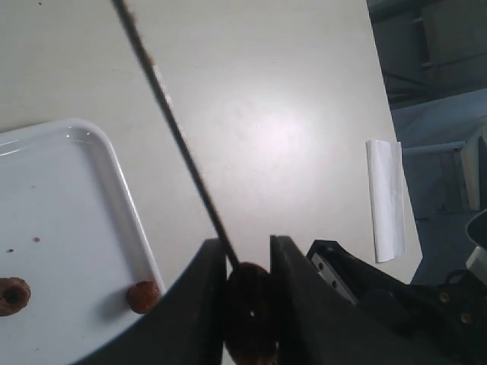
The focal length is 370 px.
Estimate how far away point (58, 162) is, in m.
0.28
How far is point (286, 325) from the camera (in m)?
0.09
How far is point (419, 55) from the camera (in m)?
3.52
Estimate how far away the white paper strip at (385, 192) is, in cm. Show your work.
True size ~ 24.0 cm
Edge pixels: (383, 141), (389, 260)
Apparent size = sqrt((389 - 383)**2 + (260 - 141)**2) = 119 px
Depth = focal length * true size / apparent size = 370 * 24.0 / 119 = 74.6 cm
